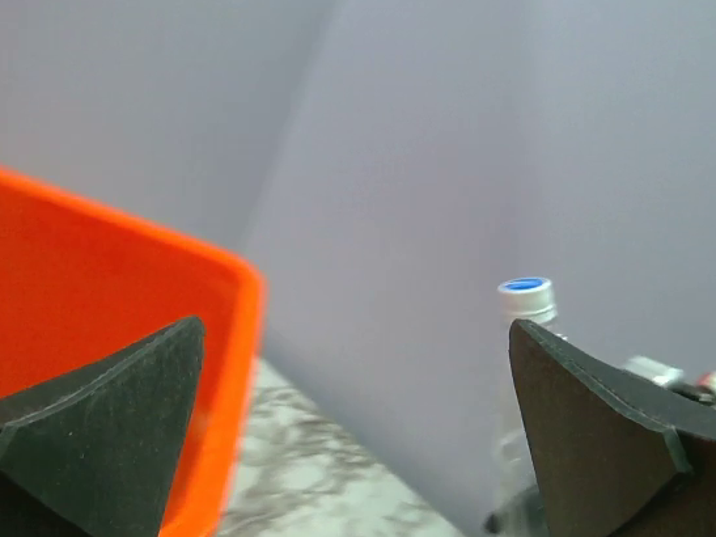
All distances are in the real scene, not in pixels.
Give me the direct distance from pixel (152,37) to pixel (610,210). Tell me briefly. Approximately 63.1 cm.
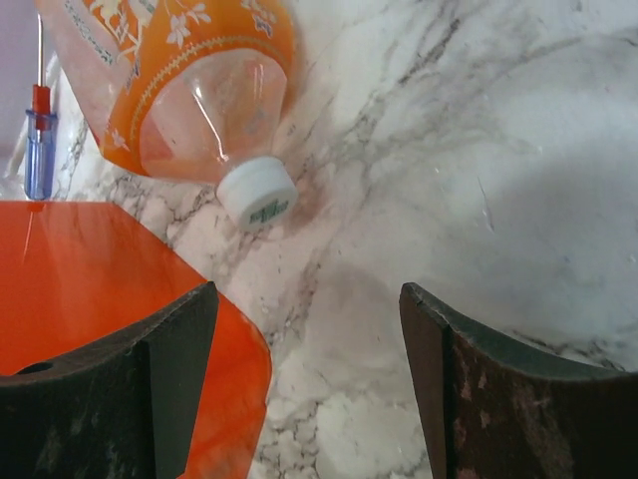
Give me the direct distance from pixel (476,264) to pixel (311,37). Tell me briefly. Approximately 12.8 cm.
